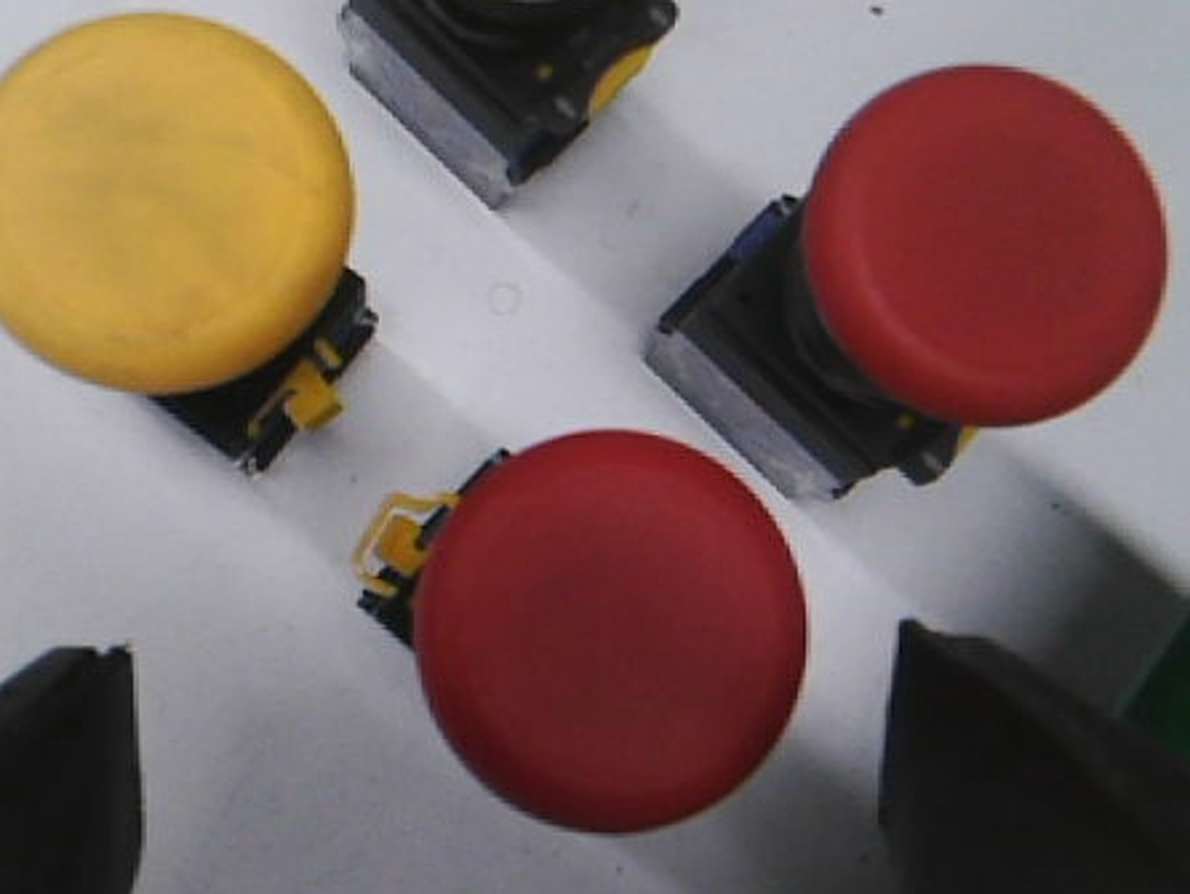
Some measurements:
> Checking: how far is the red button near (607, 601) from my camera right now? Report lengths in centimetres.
12.4cm
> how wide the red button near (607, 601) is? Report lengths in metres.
0.038m
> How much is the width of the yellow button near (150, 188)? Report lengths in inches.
1.5in
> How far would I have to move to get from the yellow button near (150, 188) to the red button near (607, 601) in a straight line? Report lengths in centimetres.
5.9cm
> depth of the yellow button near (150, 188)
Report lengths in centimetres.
12.7cm
